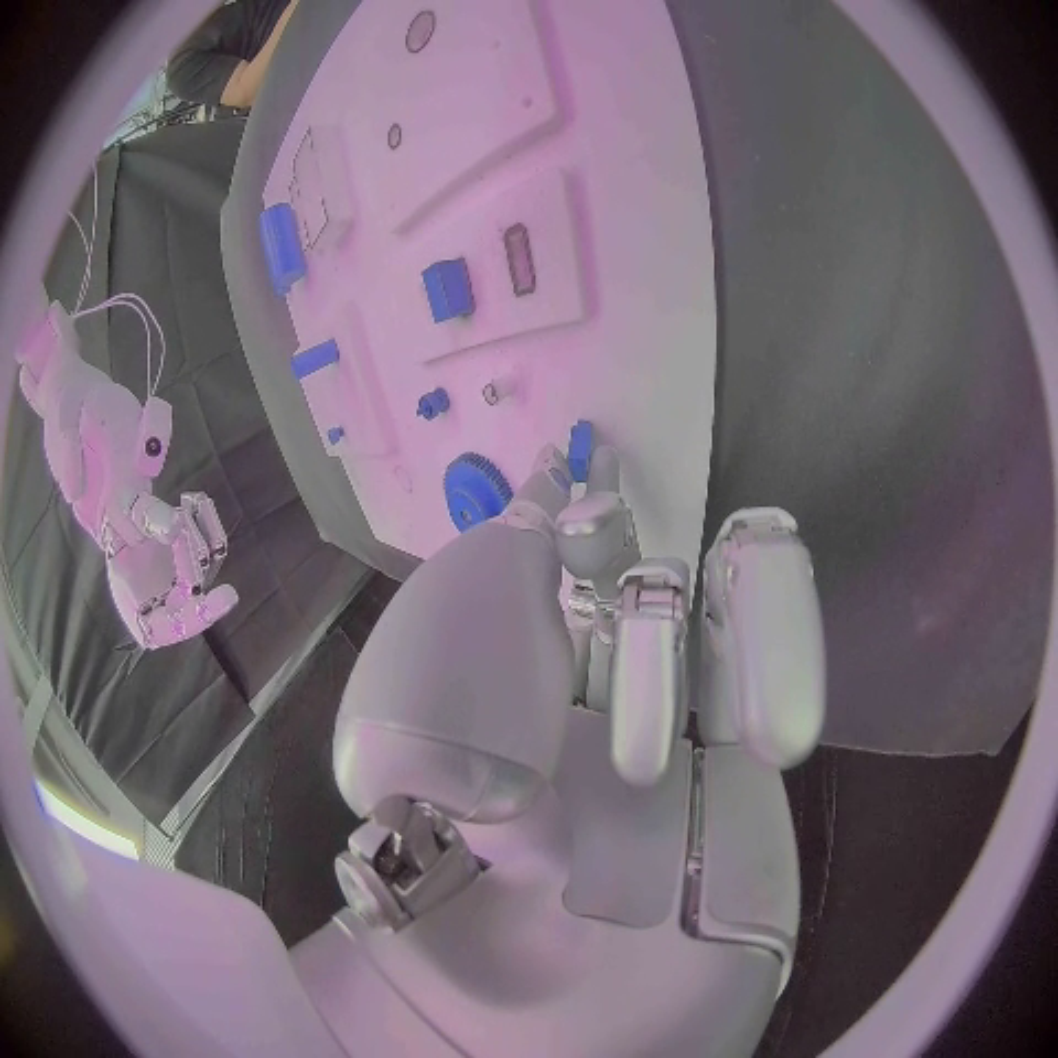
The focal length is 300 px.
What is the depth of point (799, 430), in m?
0.10
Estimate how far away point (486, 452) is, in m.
0.19
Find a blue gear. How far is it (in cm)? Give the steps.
Pixel: (474, 490)
Endpoints: (447, 501), (501, 474)
Apparent size = sqrt((501 - 447)**2 + (501 - 474)**2) = 60 px
True size ~ 4.1 cm
Distance from the camera = focal length * true size / apparent size = 300 * 4.1 / 60 = 20.5 cm
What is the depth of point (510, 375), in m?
0.15
